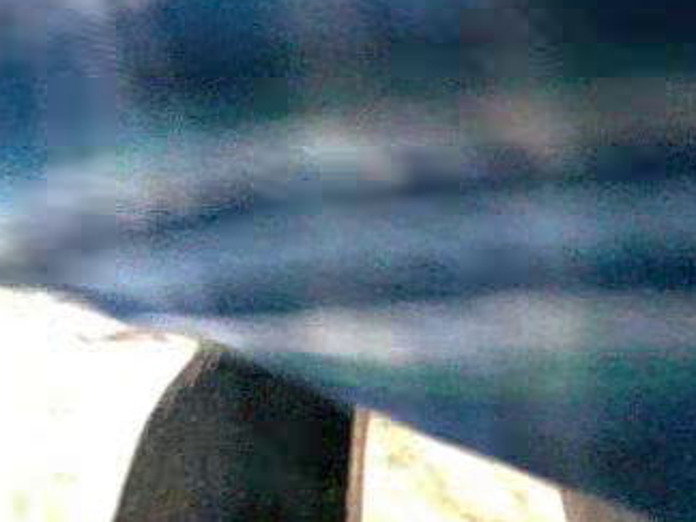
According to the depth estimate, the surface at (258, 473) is 64 millimetres from the camera.
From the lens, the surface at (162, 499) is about 67 millimetres away.
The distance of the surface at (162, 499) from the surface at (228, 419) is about 10 millimetres.
